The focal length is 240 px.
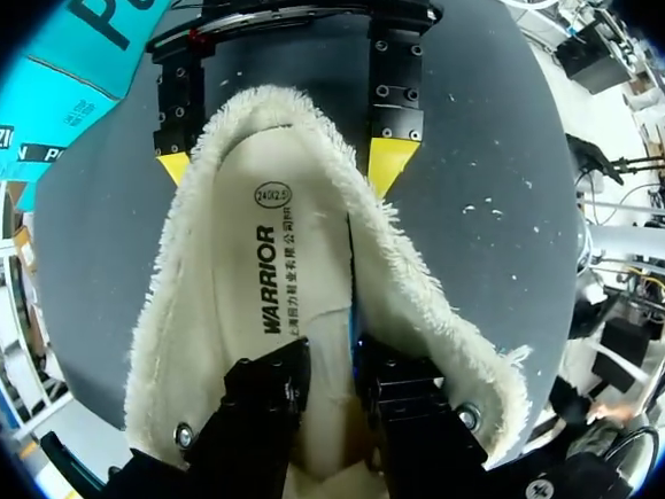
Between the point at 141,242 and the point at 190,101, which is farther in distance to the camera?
the point at 141,242

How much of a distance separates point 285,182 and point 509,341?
181 millimetres

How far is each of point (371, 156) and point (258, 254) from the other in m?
0.06

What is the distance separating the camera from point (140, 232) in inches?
4.90

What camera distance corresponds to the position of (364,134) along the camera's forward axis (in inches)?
4.82

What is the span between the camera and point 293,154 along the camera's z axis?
0.325 ft

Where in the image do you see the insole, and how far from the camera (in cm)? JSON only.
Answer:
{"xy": [271, 273], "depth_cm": 10.7}

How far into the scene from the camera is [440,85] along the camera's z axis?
12.1cm

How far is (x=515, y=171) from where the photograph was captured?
0.12m

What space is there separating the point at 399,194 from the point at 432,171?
0.083 feet

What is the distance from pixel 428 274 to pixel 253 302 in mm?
93

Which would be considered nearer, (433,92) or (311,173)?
(311,173)

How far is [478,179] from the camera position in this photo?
0.12 m

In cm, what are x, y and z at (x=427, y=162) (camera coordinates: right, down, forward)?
(5.4, -5.0, 12.4)

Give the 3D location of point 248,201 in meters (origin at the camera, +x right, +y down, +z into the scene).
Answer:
(-0.037, -0.022, 0.103)

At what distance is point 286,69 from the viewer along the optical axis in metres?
0.12

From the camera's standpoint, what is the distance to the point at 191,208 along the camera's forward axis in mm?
84
